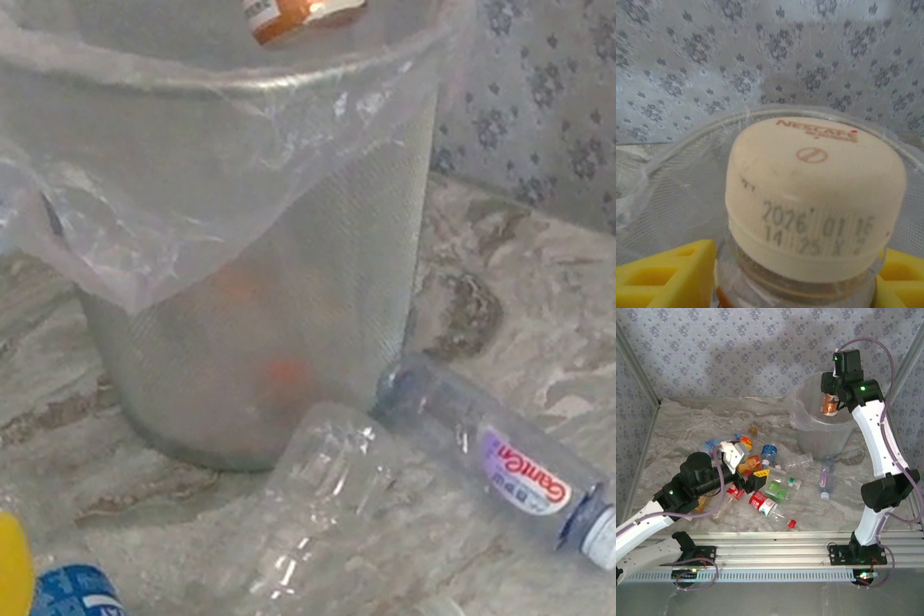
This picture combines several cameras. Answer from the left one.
Which sits further from the lens, the bin located at [252, 291] or the surface at [165, 6]?
=> The surface at [165, 6] is more distant.
Tell me how far into the scene the purple-labelled bottle located at [513, 475] sits, measured from the camera.
=> It's about 438 mm away.
am i right that the surface at [310, 336] is further from camera than the surface at [541, 332]
Return a boolean.
=> False
I need the actual distance from the purple-labelled bottle located at [513, 475] to the bin located at [252, 291], not the on-screen one.
=> I get 186 mm.
How far would I have to move to get from the surface at [158, 556] to the surface at [541, 332] in a straight line?
=> About 332 mm.
Next: the surface at [24, 392] or the surface at [158, 556], which is closer to the camera?
=> Pretty sure it's the surface at [158, 556].
Range to the surface at [146, 411]?
=> It's about 497 mm away.
Would the surface at [601, 200] be more than 1000 mm from the camera in this shot? Return a boolean.
=> False
